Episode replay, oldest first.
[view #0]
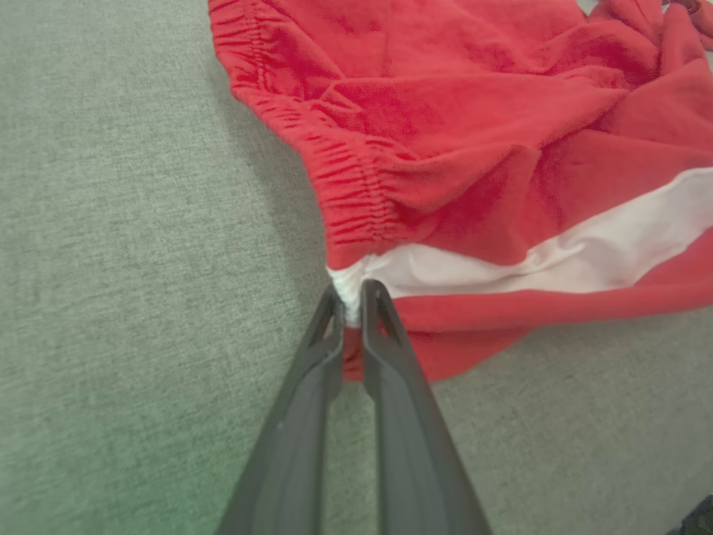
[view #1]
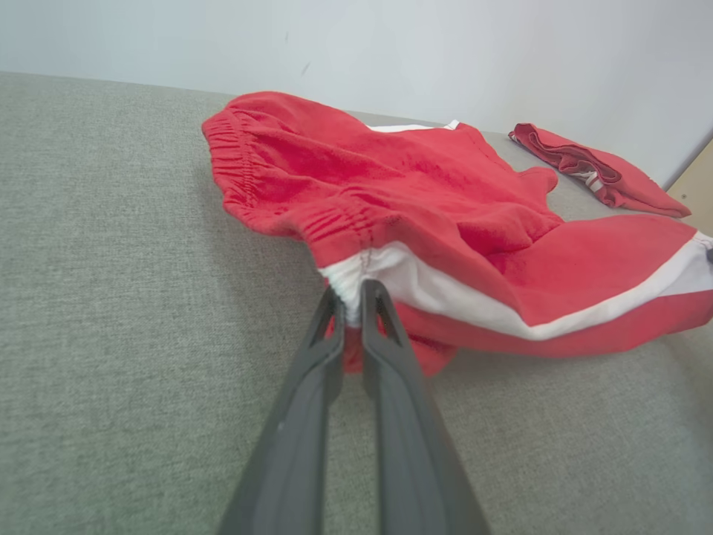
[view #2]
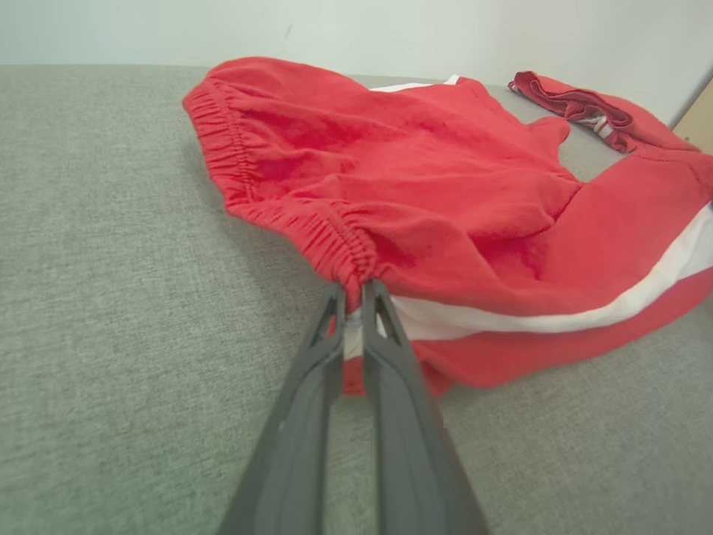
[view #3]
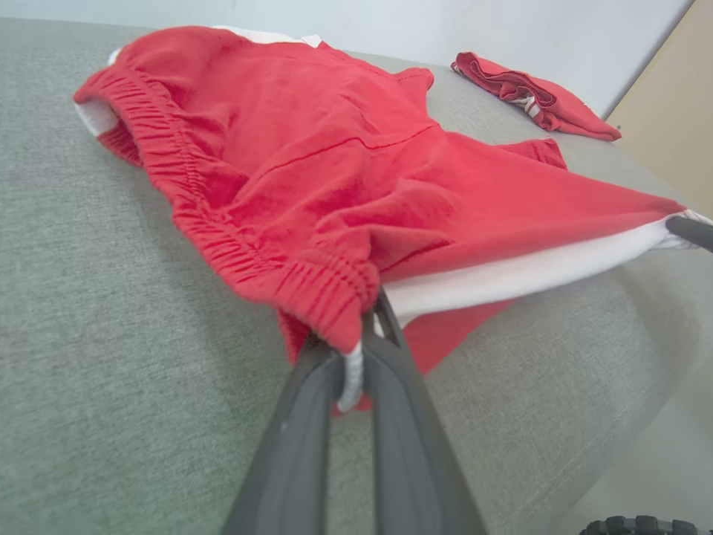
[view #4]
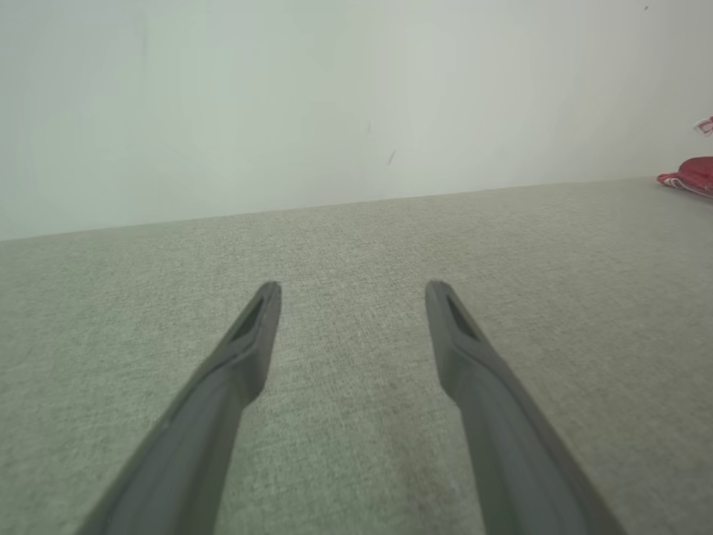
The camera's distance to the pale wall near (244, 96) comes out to 0.404 m.
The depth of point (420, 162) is 0.512 m.
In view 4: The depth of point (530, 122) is 0.537 m.
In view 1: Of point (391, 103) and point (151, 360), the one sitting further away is point (391, 103).
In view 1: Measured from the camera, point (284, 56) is 0.525 m away.
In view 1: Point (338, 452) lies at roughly 0.135 m from the camera.
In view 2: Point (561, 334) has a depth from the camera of 0.173 m.
